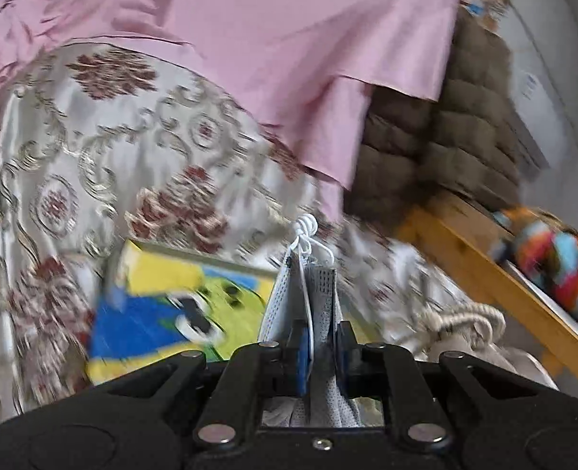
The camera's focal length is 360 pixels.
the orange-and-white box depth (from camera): not in this picture
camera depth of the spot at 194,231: 0.527 meters
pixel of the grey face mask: 313,297
